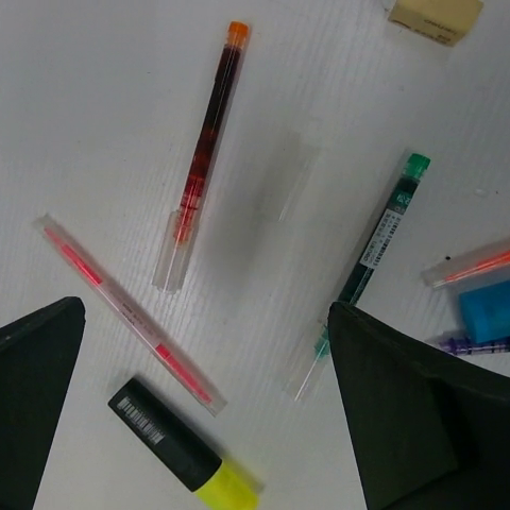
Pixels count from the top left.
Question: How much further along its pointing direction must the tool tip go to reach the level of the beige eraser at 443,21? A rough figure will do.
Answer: It's 10 centimeters.

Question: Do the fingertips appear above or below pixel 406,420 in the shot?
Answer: The fingertips appear above pixel 406,420 in the shot.

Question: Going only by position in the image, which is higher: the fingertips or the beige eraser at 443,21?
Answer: In the image, the beige eraser at 443,21 appears higher than the fingertips.

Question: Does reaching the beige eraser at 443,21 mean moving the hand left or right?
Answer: Right for the beige eraser at 443,21.

